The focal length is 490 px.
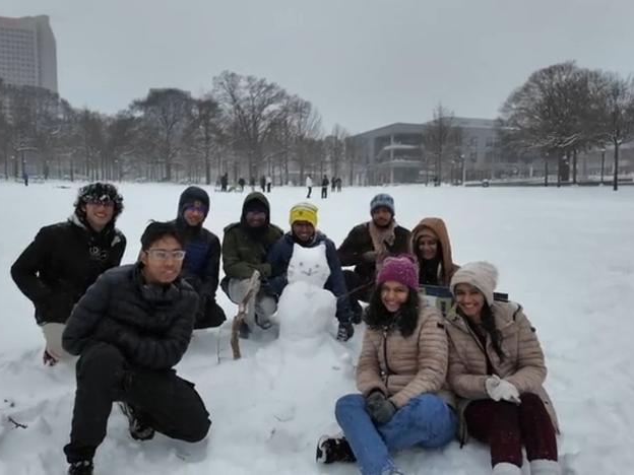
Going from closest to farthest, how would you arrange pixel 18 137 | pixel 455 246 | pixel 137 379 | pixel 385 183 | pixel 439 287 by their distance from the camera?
pixel 137 379, pixel 439 287, pixel 455 246, pixel 18 137, pixel 385 183

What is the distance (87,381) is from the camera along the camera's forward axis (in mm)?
2574

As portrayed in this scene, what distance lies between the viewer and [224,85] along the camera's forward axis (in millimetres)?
52679

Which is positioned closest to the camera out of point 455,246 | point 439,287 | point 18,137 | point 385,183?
point 439,287

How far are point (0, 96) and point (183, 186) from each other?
2583 cm

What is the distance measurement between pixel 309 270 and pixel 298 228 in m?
0.44

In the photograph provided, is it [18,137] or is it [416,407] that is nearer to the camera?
[416,407]

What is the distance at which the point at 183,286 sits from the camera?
3.08 meters

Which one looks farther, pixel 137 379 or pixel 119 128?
pixel 119 128

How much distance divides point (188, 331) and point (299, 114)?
54.1 m

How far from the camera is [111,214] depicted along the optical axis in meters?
3.86

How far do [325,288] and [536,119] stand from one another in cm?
4584

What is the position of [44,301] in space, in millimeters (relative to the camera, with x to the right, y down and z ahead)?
(-2067, 489, 3696)

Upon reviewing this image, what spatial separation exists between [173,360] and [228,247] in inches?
84.1

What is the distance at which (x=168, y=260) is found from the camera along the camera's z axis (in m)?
2.90

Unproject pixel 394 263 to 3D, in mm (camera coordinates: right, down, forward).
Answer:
(508, 169, 3213)

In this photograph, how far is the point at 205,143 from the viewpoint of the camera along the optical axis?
5328 centimetres

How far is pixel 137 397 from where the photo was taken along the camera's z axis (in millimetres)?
2753

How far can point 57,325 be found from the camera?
3.78 meters

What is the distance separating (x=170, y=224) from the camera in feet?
9.78

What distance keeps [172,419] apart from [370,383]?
1186 millimetres

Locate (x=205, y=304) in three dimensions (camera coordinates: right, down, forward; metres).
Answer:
(-1.02, 0.62, 4.49)

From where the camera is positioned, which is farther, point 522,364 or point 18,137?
point 18,137
